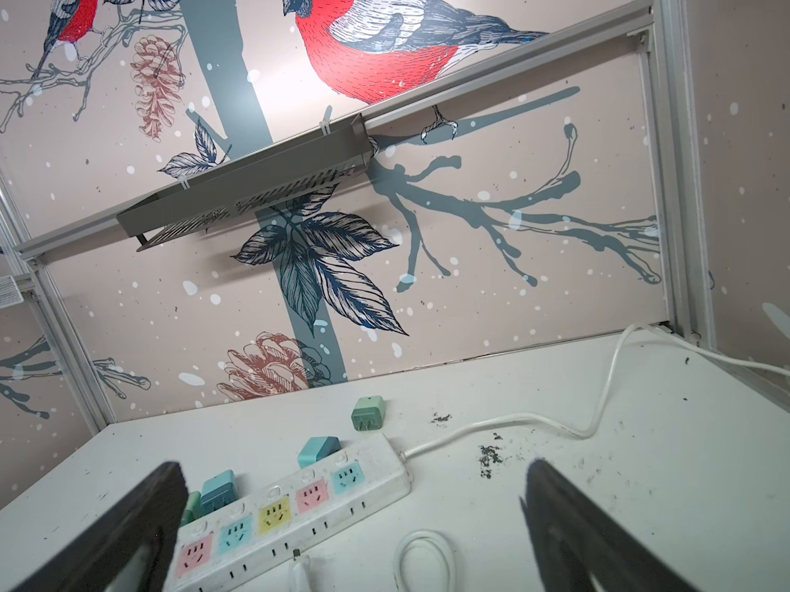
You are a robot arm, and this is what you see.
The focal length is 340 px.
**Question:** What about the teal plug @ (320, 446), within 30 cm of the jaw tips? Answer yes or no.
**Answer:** no

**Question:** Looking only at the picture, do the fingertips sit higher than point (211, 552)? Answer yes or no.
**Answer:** yes

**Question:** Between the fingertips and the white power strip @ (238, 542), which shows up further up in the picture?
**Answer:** the fingertips

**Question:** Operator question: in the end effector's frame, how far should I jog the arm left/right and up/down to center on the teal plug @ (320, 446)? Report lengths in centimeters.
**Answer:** 4.2 cm left; 30.2 cm down

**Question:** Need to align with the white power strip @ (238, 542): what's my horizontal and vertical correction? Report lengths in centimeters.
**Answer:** 11.6 cm left; 29.4 cm down

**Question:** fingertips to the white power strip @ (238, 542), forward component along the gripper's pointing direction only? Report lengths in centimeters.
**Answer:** ~14.0 cm

